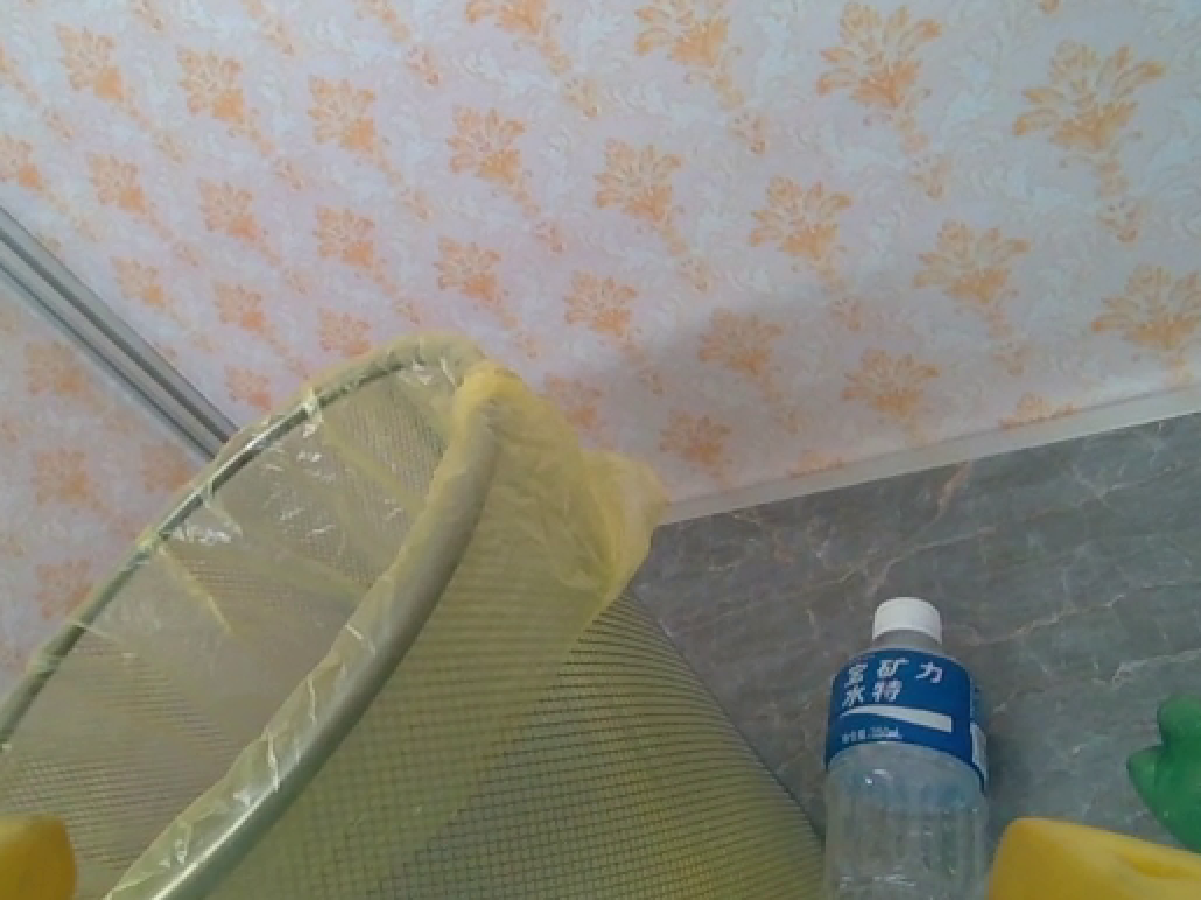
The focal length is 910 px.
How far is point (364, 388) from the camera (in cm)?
38.3
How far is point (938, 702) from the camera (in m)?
0.38
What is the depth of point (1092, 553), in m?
0.44
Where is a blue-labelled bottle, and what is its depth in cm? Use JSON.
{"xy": [908, 770], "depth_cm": 36.6}
